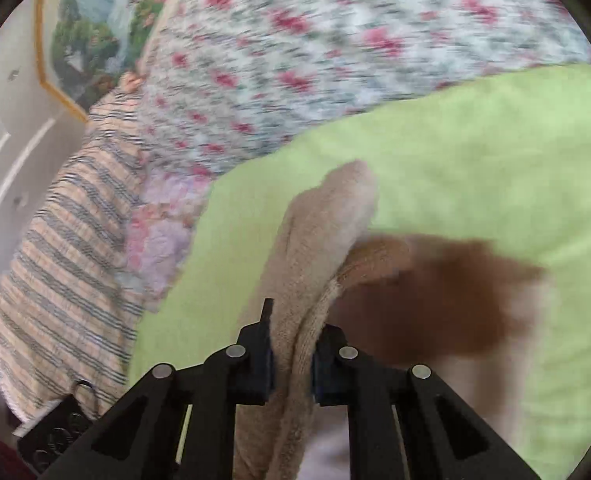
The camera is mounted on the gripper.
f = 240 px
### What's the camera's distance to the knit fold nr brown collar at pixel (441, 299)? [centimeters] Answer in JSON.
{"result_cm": 13.8}

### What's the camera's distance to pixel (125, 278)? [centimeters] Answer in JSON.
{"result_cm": 62.6}

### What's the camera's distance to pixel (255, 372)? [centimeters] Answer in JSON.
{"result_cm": 7.2}

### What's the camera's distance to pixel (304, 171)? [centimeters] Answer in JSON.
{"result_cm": 35.4}

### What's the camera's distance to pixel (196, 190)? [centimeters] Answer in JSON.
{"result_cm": 62.3}

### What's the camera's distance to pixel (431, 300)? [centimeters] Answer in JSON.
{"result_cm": 14.4}

